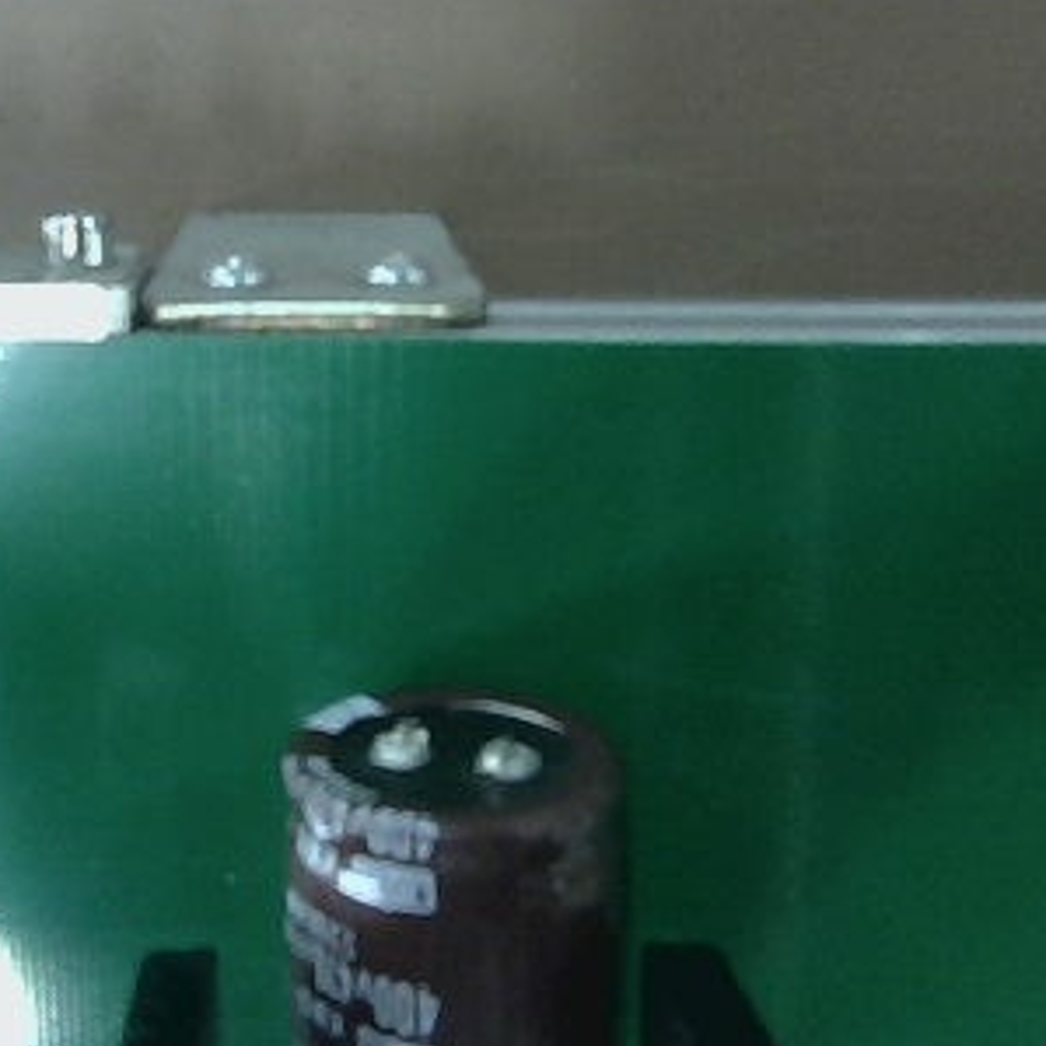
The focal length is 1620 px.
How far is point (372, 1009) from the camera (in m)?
0.140
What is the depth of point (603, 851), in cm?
14.1
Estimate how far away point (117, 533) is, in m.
0.161
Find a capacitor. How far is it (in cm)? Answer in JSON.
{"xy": [456, 865], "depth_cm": 13.5}
